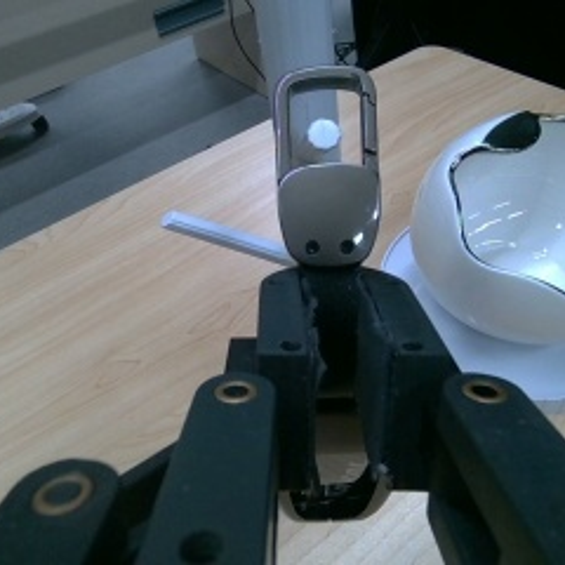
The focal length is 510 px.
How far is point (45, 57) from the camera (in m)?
1.302
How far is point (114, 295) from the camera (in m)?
0.387
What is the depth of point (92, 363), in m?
0.345
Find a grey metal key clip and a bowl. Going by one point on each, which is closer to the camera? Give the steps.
Grey metal key clip: at (328, 191), depth: about 10.9 cm
Bowl: at (540, 229), depth: about 32.8 cm
Depths: 10.9 < 32.8
Closer: grey metal key clip
